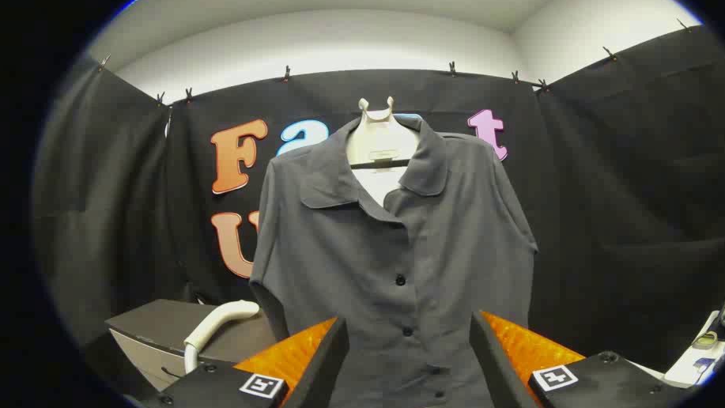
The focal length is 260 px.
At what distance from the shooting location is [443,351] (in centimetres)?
33.6

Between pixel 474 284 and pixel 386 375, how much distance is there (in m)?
0.23

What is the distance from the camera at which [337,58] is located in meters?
1.24

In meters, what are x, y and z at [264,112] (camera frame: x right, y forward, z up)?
(-0.500, 1.146, 0.510)

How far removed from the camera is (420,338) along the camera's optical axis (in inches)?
13.39

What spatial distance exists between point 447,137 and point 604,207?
93.7 centimetres

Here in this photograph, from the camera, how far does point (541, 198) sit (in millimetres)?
1004

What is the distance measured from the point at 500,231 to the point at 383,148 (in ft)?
0.81

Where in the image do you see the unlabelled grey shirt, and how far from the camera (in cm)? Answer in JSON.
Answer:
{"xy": [402, 266], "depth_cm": 36.6}

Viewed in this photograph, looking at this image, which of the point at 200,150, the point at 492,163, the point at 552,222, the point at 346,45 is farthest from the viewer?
the point at 346,45

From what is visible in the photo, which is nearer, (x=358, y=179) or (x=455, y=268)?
(x=455, y=268)

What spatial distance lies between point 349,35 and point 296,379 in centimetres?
174.5

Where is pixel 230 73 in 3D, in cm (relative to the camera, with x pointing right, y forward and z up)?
(-81.8, 118.8, 86.9)

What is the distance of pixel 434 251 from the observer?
14.61 inches

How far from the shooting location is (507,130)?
1050 mm

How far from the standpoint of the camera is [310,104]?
114.7cm

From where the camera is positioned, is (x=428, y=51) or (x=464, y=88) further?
(x=428, y=51)

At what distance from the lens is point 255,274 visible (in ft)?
1.12
